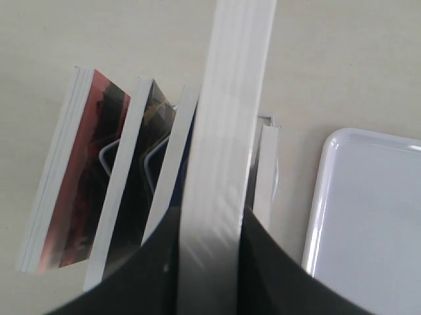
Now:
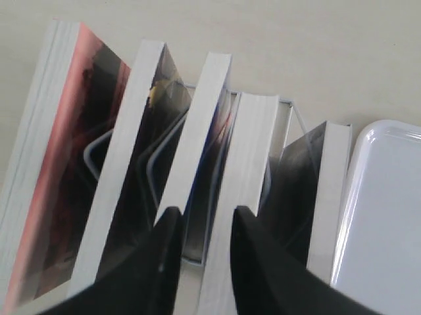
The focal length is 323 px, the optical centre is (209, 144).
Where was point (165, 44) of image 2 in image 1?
[153, 81]
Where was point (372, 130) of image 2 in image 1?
[335, 138]
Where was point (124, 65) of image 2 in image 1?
[127, 95]
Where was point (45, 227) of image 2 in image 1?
[69, 214]
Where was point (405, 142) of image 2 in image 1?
[365, 149]
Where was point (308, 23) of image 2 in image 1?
[281, 53]
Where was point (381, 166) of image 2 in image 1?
[345, 170]
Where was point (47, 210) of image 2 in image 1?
[70, 201]
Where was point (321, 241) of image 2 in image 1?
[259, 213]
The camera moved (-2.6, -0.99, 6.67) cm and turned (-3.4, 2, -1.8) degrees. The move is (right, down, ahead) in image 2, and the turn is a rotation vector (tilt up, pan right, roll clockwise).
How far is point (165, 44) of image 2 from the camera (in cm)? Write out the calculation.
Match in image 1: (153, 81)
Lens distortion: small
With the camera's turn undone = (153, 81) rotated by (3.4, -2, 1.8) degrees = (143, 58)
Parallax in x = 143 − 165 = -22 px
Pixels from centre = 143 − 209 = -66 px
Depth = (focal length × move right − pixels from centre × move ahead) ÷ parallax = (323 × (-2.6) − (-66) × 6.67) ÷ (-22) = (-839.8 − (-440.22)) ÷ (-22) = -399.58 ÷ (-22) = 18.2 cm
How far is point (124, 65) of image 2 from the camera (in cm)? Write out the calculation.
Match in image 1: (127, 95)
Lens distortion: small
With the camera's turn undone = (127, 95) rotated by (3.4, -2, 1.8) degrees = (116, 72)
Parallax in x = 116 − 124 = -8 px, too small to triangulate
Depth ≈ 23.8 cm
